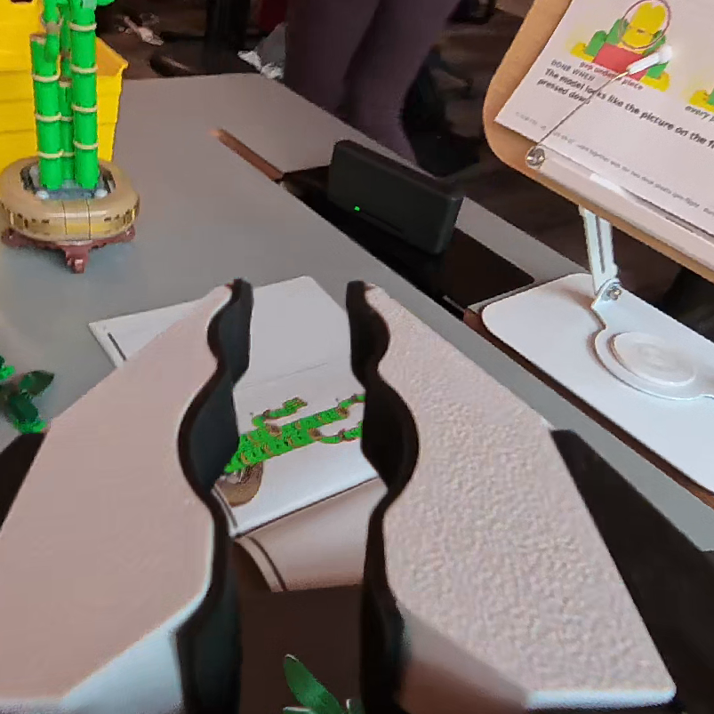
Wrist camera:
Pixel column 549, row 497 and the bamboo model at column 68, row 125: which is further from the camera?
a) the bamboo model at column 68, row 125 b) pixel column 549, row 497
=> a)
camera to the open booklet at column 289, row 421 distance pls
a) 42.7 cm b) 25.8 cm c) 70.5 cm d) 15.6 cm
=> a)
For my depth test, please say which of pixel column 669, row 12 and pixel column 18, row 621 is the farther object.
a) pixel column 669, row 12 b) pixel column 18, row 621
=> a)
